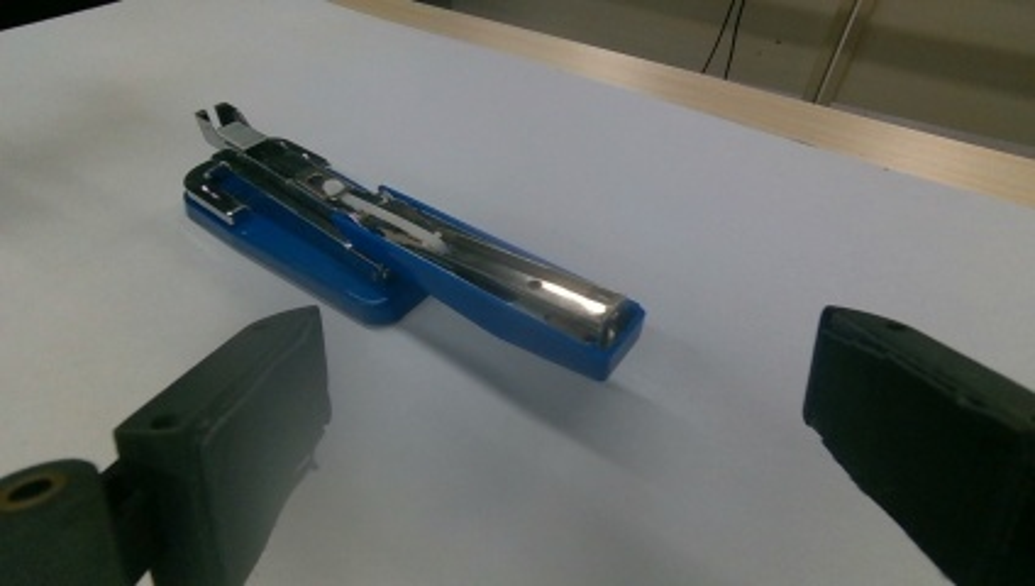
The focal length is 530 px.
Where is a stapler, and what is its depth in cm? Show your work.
Position in the image: (403, 250)
Edges: (369, 323), (426, 206)
Apparent span = sqrt((426 - 369)^2 + (323 - 206)^2) = 130 px
True span ≈ 4.6 cm
Depth = focal length * true span / apparent span = 530 * 4.6 / 130 = 18.8 cm
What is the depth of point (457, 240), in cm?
17.7
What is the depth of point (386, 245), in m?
0.18
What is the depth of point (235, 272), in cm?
21.5
